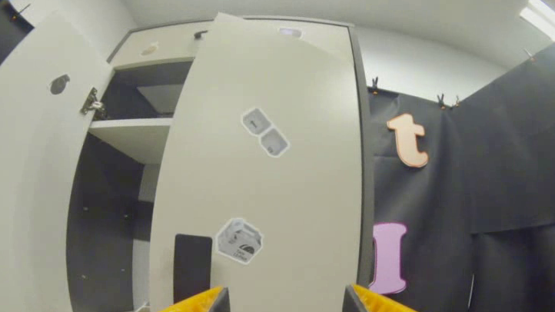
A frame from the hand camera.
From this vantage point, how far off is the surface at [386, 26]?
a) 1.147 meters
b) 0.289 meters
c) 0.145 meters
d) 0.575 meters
a
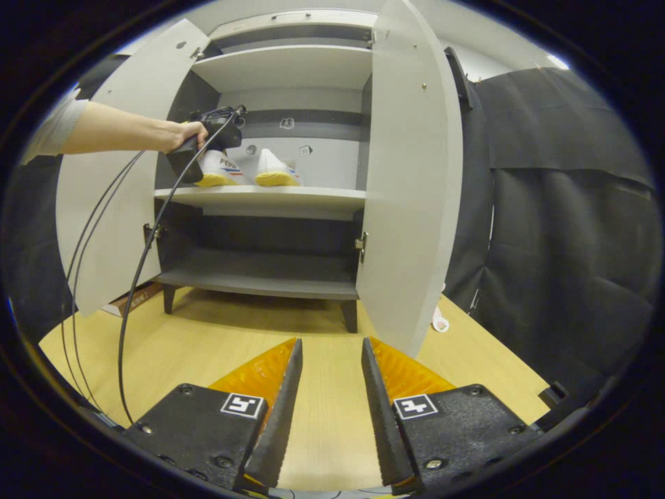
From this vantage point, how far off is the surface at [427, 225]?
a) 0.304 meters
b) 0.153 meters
b
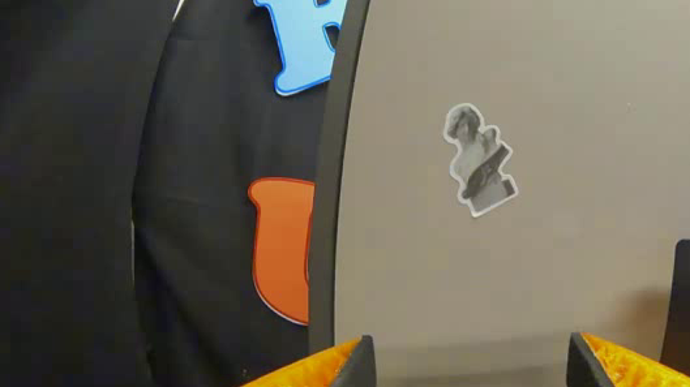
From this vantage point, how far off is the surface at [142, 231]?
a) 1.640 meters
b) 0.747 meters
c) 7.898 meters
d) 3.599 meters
b
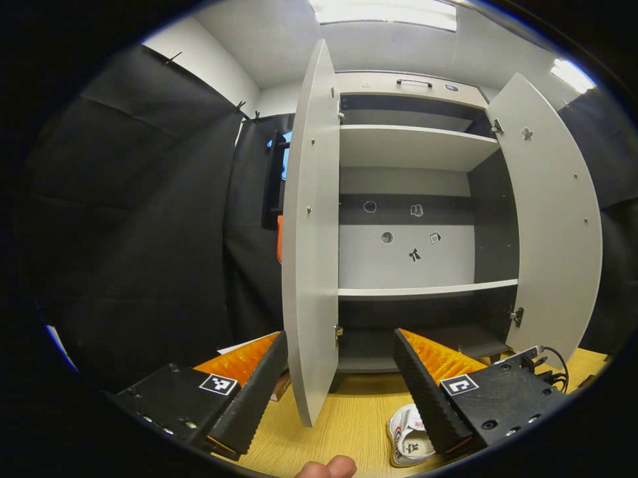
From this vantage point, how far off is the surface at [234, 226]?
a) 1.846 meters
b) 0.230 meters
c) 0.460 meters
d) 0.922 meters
d
